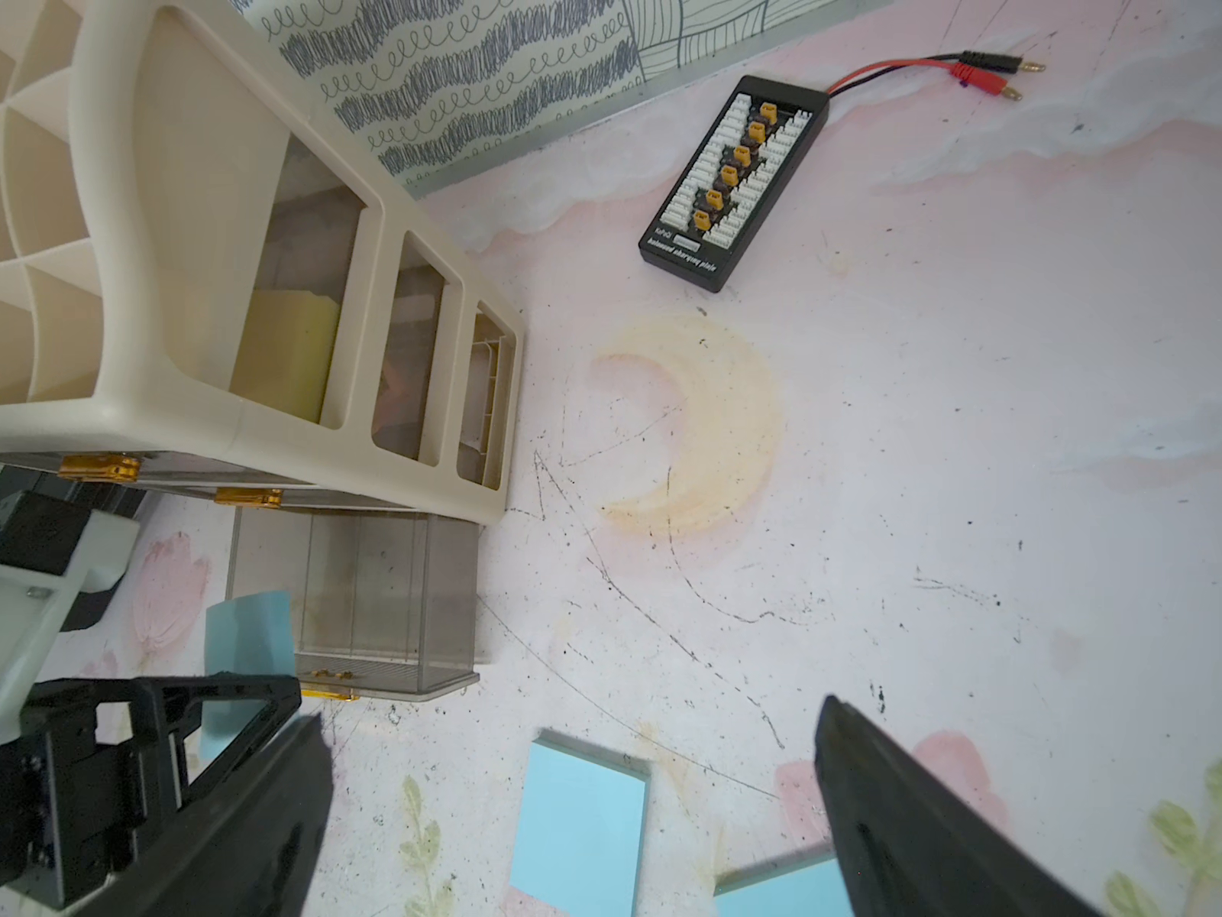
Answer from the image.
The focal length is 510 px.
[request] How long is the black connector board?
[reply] 0.148 m
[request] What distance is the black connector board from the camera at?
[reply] 0.362 m
